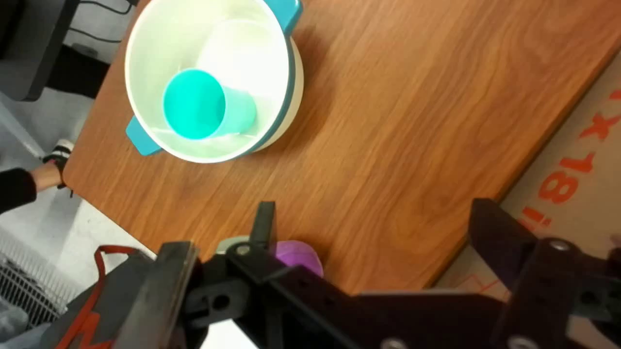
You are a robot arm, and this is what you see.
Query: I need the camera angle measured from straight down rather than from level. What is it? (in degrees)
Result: About 15 deg
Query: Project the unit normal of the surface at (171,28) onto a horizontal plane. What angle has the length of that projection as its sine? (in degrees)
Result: About 75 deg
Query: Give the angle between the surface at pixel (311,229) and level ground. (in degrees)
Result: About 0 deg
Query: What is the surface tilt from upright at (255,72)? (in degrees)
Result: About 84 deg
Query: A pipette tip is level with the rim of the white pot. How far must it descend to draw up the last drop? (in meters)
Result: About 0.057 m
